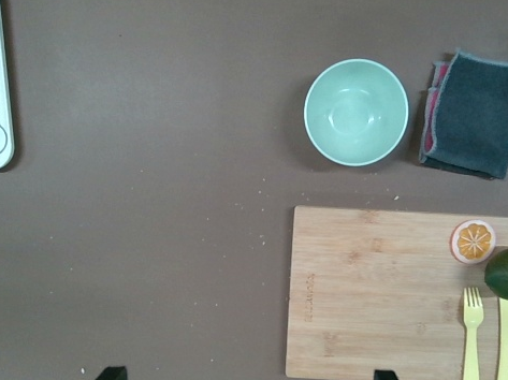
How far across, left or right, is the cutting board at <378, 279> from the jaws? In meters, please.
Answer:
0.142 to the right
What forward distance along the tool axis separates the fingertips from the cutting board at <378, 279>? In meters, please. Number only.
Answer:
0.379
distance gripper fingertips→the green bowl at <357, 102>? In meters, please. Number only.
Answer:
0.416
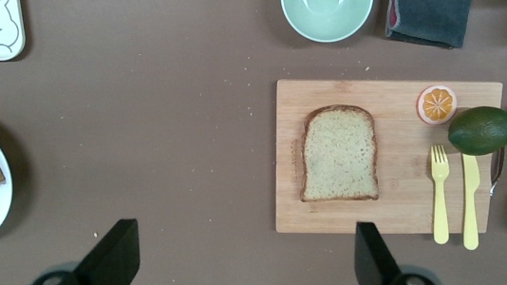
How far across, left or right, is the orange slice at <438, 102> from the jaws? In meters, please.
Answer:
0.250 to the right
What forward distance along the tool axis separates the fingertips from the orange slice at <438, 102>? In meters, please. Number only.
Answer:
0.366
